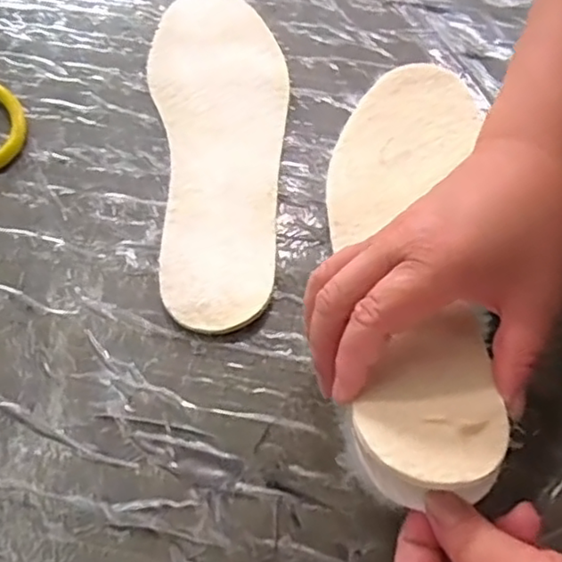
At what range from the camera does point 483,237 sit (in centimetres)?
27.2

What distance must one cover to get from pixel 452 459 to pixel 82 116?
0.317 meters

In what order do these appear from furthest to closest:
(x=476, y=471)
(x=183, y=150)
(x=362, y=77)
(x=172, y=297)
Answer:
(x=362, y=77)
(x=183, y=150)
(x=172, y=297)
(x=476, y=471)

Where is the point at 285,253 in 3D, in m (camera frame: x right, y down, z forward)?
(0.002, -0.017, 0.382)

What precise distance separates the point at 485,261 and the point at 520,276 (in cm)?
1.7

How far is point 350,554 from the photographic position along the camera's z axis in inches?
12.37

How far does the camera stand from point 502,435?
27.7cm

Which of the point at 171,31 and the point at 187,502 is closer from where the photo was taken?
the point at 187,502

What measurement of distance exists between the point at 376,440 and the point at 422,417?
2.4 cm

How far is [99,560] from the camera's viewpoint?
31.0 cm

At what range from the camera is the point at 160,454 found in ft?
1.089

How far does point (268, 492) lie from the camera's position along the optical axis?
326mm

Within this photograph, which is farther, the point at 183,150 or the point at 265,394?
the point at 183,150

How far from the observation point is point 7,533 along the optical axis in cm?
31.4

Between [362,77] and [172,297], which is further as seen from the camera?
[362,77]

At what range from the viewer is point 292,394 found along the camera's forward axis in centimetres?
34.6

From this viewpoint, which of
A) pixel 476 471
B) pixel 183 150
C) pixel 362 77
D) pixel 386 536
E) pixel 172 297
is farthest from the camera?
pixel 362 77

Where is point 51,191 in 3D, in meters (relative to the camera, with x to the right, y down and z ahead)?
(-0.143, -0.056, 0.399)

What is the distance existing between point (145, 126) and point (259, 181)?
92 mm

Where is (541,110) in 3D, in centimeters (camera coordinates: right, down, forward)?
(12.2, -8.0, 30.3)

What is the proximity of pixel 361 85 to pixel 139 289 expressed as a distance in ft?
0.701

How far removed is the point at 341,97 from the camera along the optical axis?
0.443 m

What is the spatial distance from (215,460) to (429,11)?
36.0cm
